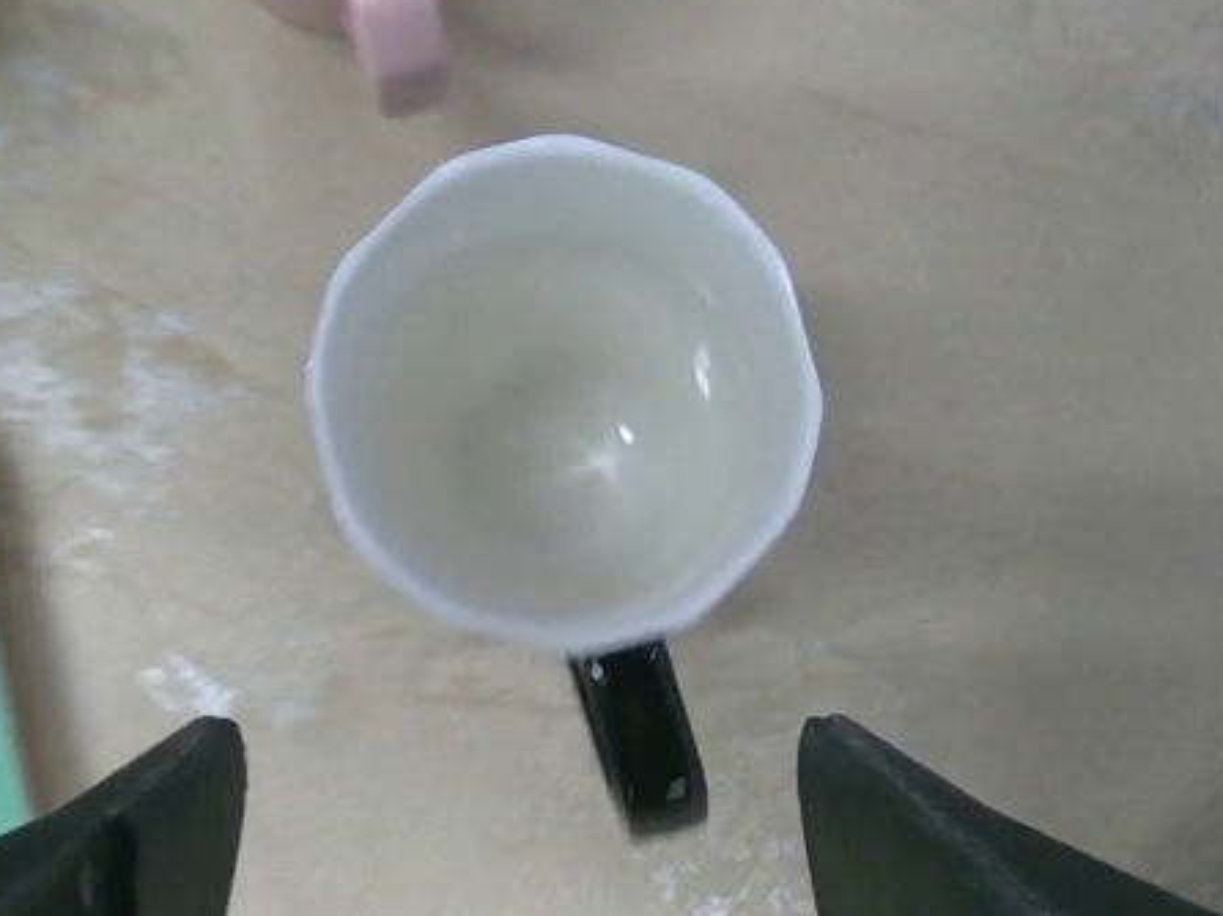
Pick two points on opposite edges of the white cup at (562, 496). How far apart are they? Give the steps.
Physical size ≈ 8.0 cm
Endpoints: (438, 619), (789, 275)
Size in the image = sqrt((789 - 438)^2 + (619 - 275)^2) = 491 px
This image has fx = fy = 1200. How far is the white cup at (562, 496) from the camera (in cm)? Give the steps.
Distance from the camera = focal length * physical size / size in the image = 1200 * 8.0 / 491 = 19.6 cm
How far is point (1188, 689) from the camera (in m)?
0.313
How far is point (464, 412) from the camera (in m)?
0.211
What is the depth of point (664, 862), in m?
0.308
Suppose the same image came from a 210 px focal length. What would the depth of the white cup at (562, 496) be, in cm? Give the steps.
Distance from the camera = focal length * physical size / size in the image = 210 * 8.0 / 491 = 3.4 cm
